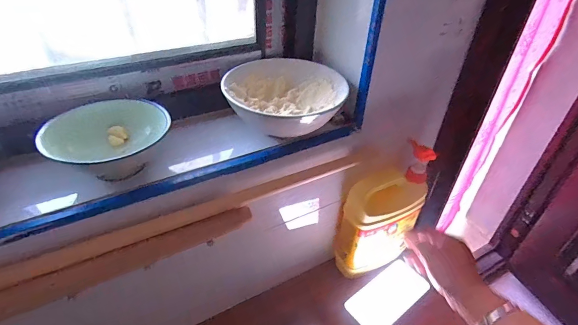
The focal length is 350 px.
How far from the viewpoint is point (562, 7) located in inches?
43.76

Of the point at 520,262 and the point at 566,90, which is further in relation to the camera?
the point at 520,262

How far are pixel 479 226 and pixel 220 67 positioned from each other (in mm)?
1539

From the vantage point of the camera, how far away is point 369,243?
609 millimetres

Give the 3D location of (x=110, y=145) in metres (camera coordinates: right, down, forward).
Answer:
(-0.213, -0.020, 0.411)

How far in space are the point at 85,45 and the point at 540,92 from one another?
1479 mm

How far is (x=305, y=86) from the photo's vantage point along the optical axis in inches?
19.77

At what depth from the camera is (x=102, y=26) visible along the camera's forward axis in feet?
1.878

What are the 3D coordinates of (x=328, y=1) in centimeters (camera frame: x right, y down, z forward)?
(5.6, -23.1, 49.6)

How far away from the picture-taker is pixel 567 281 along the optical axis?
127.5 centimetres

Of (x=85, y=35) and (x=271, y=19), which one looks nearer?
(x=271, y=19)

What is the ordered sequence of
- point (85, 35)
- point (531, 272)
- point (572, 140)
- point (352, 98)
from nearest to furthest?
point (352, 98)
point (85, 35)
point (572, 140)
point (531, 272)

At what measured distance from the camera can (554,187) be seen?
1230 millimetres

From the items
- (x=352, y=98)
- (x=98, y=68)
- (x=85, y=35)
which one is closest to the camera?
(x=98, y=68)

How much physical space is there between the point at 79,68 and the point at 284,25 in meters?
0.274

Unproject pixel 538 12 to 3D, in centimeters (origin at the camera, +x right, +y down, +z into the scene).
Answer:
(79.4, -47.6, 109.5)

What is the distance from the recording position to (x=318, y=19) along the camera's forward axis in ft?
1.651

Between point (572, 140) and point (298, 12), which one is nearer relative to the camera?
point (298, 12)

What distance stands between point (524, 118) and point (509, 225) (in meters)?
0.447

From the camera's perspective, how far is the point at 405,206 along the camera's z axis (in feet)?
1.825

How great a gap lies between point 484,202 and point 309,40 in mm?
1406

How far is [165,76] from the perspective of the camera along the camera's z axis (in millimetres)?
463

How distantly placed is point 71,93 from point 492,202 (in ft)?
5.413
